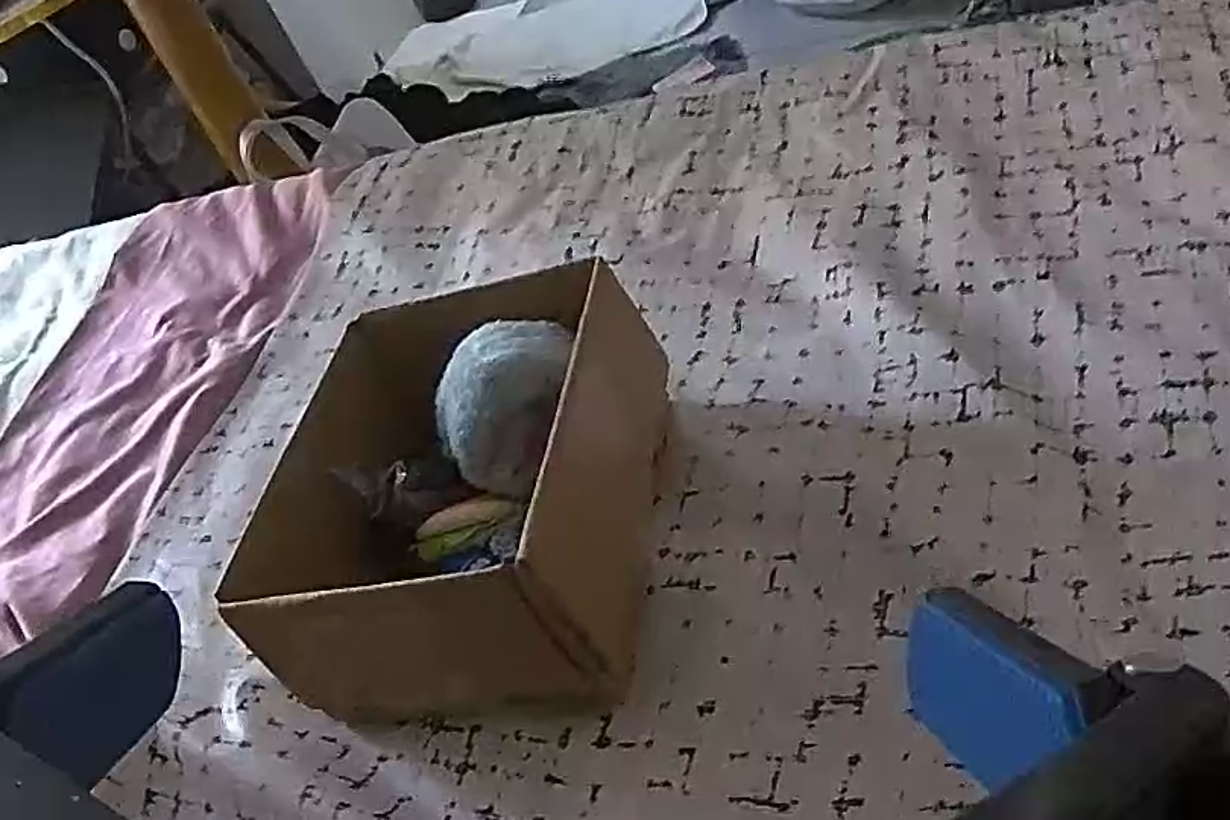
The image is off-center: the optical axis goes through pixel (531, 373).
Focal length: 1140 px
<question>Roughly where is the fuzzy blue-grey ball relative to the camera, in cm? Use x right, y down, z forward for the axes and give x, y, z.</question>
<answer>(-1.8, 3.0, 53.9)</answer>
